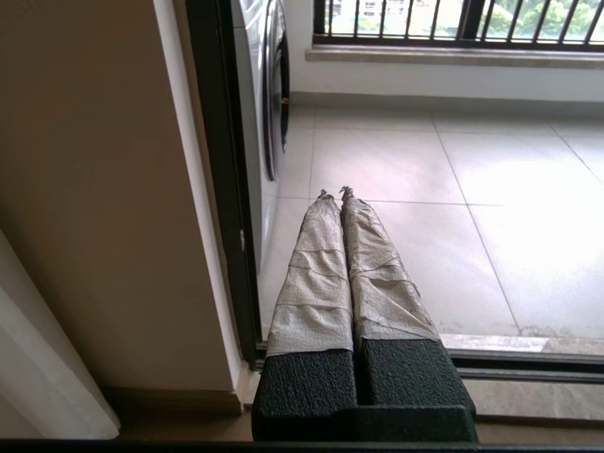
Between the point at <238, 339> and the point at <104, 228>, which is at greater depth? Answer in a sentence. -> The point at <238, 339> is deeper.
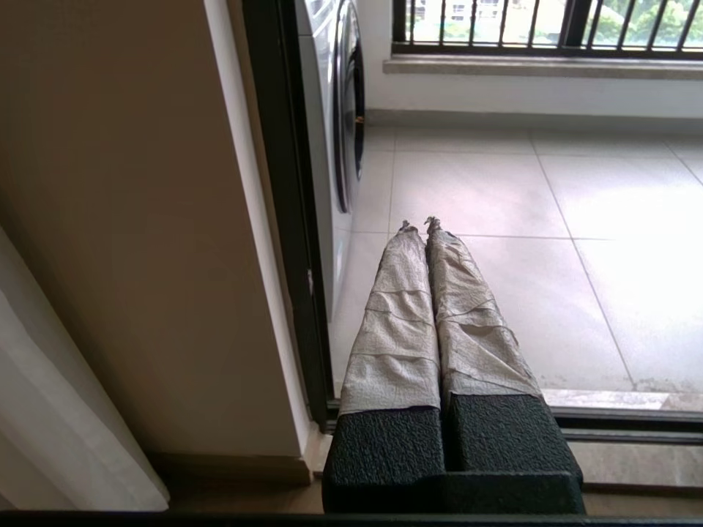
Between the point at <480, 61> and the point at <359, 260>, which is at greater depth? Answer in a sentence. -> The point at <480, 61> is deeper.
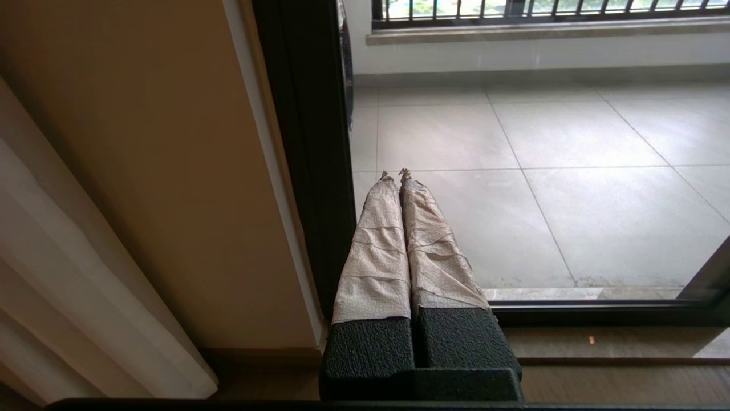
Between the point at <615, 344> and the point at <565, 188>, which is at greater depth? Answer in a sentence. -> The point at <565, 188> is deeper.
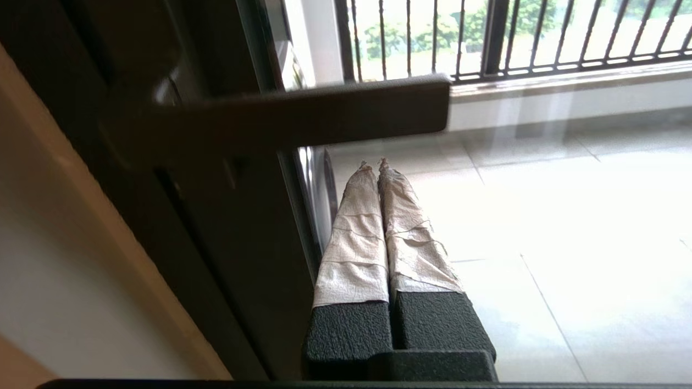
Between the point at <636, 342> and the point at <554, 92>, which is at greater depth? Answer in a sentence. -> The point at <554, 92> is deeper.
